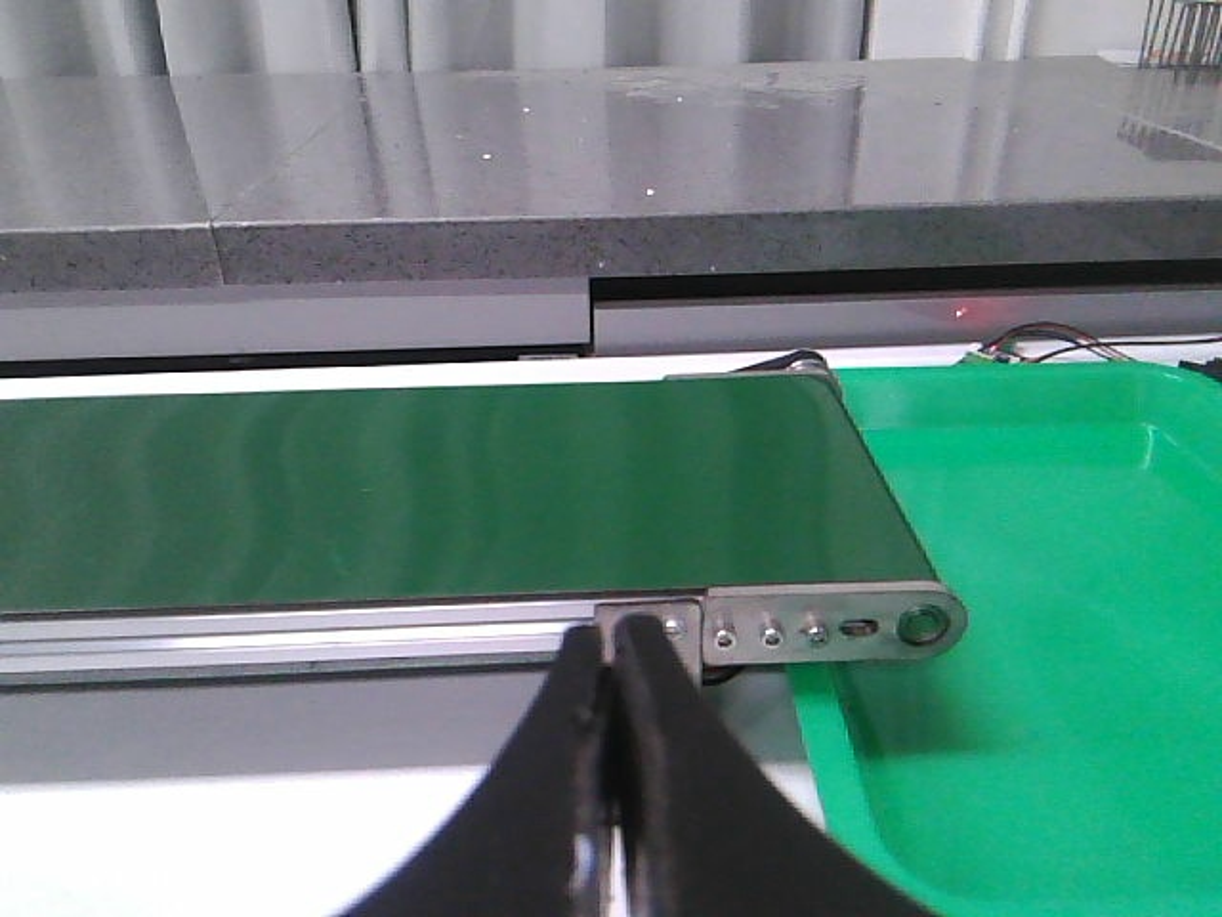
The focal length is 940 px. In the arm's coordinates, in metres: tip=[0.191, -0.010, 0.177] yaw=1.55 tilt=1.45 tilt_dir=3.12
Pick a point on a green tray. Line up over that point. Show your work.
Green tray: pixel (1033, 772)
Going straight down, the gripper lands: below the picture
Error right in the picture ~ 0.135 m
Error up in the picture ~ 0.135 m
Picture right, in the arm's axes = (cos(yaw), sin(yaw)) = (cos(1.55), sin(1.55)) = (0.021, 1.000)
Picture up, in the arm's axes = (-sin(yaw), cos(yaw)) = (-1.000, 0.021)
Move = error right * picture right + error up * picture up = 0.135 * (0.021, 1.000) + 0.135 * (-1.000, 0.021) = (-0.132, 0.138) m
Target = tip + move = (0.191, -0.010) + (-0.132, 0.138) = (0.059, 0.128) m
Distance to move = sqrt((-0.132)**2 + 0.138**2) = 0.191 m
Already lined up (within 0.02 m)? 0.191 >= 0.02, so no
